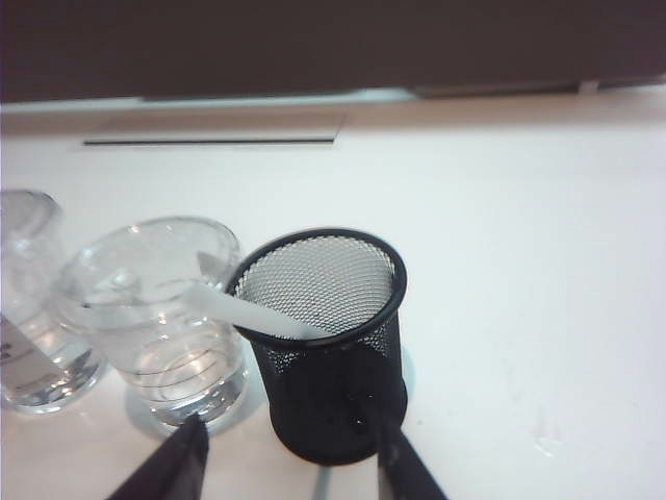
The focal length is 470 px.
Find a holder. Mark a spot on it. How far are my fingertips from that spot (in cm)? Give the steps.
Where the fingertips would meet: pixel (294, 432), depth ≈ 9.6 cm
Holder: pixel (328, 355), depth ≈ 21.4 cm
Forward = object depth − fingertip depth = 21.4 − 9.6 = 11.8 cm
Right of the fingertips ≈ 0.4 cm
Down from the fingertips ≈ 1.1 cm
Distance = √(forward² + right² + down²) = √(11.8² + 0.4² + 1.1²) = 11.9 cm
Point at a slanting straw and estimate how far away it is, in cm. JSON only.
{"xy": [251, 310], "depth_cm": 22.3}
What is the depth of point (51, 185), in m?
0.587
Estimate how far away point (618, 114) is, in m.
0.594
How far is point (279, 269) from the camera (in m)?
0.267
